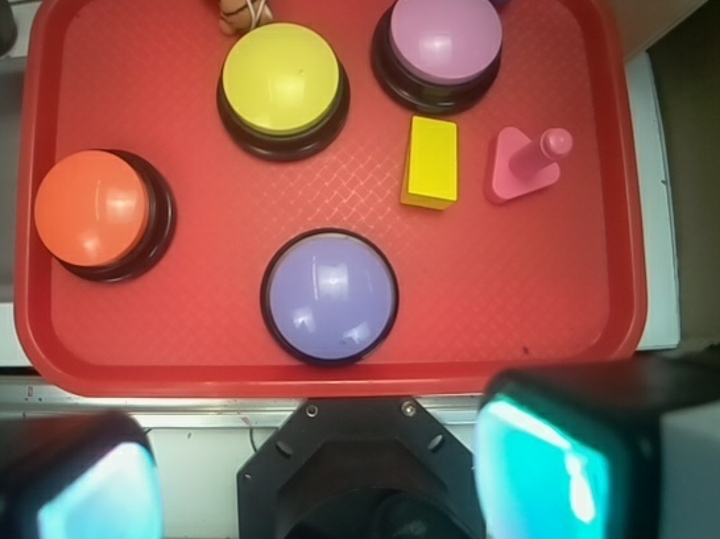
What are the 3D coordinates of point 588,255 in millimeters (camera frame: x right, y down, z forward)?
(154, -10, 300)

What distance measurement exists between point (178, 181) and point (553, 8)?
0.954 ft

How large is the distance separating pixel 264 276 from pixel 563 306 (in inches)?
7.75

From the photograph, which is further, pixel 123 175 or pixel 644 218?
pixel 644 218

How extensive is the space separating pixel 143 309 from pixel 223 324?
52 millimetres

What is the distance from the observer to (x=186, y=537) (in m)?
0.255

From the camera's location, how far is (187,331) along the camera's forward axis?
0.867ft

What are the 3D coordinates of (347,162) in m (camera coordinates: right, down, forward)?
(-0.008, -0.069, 0.285)

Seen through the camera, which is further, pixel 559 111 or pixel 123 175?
pixel 559 111

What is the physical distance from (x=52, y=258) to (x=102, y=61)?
13.6 cm

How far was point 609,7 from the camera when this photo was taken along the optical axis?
0.307 m

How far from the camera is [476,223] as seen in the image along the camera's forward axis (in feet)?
0.957

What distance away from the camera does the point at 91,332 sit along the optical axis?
25.7 centimetres

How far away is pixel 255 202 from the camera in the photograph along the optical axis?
275 mm

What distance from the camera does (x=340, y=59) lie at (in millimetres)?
290

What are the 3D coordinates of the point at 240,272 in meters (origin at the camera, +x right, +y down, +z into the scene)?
(-0.075, 0.002, 0.271)

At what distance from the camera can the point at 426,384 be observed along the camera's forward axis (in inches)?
10.57

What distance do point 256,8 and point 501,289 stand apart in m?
0.239

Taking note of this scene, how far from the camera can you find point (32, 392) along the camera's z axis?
10.07 inches

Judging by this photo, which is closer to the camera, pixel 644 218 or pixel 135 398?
pixel 135 398

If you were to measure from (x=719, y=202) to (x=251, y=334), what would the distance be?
1.036 feet
